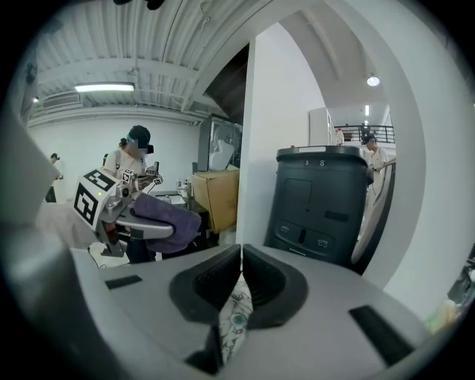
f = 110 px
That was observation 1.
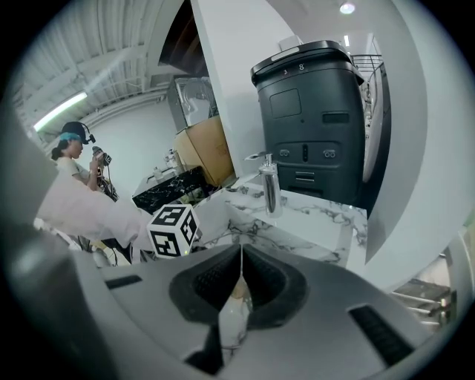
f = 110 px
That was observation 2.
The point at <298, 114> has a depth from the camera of 43 centimeters.
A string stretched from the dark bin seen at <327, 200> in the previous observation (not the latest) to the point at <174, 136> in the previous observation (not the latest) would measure 361 centimeters.
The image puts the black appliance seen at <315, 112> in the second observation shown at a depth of 37 centimeters.
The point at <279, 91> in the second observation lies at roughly 42 centimeters from the camera.
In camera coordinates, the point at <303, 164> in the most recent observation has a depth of 53 centimeters.
